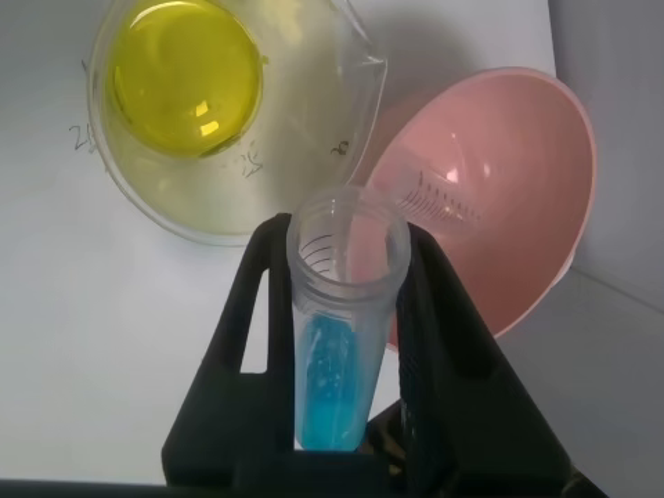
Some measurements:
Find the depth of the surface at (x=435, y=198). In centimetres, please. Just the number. 28.1
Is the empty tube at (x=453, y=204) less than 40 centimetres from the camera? Yes
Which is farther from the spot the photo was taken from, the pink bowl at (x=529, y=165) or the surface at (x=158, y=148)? pink bowl at (x=529, y=165)
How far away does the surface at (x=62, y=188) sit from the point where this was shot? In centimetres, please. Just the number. 20.2
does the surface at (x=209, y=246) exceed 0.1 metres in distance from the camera Yes
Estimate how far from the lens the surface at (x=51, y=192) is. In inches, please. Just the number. 7.9
